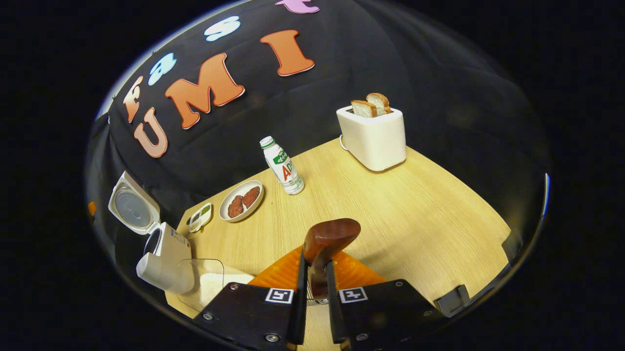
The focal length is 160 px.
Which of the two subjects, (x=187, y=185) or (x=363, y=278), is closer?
(x=363, y=278)

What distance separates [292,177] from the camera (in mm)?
436

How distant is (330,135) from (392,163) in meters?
0.41

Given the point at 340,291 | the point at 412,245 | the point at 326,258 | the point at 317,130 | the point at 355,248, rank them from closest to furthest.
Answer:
1. the point at 340,291
2. the point at 326,258
3. the point at 412,245
4. the point at 355,248
5. the point at 317,130

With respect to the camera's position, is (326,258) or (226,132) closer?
(326,258)

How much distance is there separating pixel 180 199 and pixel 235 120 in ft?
2.39

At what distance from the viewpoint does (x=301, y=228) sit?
35.3 cm

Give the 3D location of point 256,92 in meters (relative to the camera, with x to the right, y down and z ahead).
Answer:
(-0.240, -0.409, 0.532)

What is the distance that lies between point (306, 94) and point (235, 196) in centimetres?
57.6

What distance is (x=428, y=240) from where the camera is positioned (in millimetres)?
206

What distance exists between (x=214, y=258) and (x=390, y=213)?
51.5 cm

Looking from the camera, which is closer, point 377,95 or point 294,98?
point 377,95

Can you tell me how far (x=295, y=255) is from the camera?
116 mm

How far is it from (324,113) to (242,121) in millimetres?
369

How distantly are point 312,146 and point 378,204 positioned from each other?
1.653 ft

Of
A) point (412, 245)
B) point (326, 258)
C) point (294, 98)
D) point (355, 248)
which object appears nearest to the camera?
point (326, 258)

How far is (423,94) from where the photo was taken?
53.8 cm

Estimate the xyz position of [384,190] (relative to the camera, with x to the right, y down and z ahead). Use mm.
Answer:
(169, 32, 350)

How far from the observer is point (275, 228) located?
1.261 feet

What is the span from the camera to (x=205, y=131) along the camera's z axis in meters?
0.58

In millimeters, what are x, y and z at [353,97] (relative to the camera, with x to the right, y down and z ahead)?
(180, -420, 610)

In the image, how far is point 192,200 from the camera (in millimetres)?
785

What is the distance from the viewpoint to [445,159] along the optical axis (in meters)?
0.65
